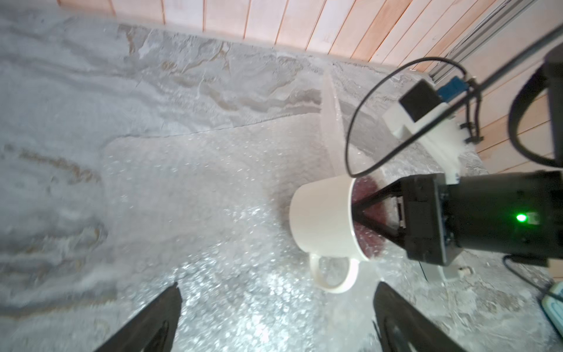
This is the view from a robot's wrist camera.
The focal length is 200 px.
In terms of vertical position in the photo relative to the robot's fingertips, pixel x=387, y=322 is further down.
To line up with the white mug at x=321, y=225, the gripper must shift right.
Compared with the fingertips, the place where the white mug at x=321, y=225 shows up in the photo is higher.
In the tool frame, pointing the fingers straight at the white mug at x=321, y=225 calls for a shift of 44mm right and 38mm down.
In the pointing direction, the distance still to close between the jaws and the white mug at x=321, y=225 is 92mm.
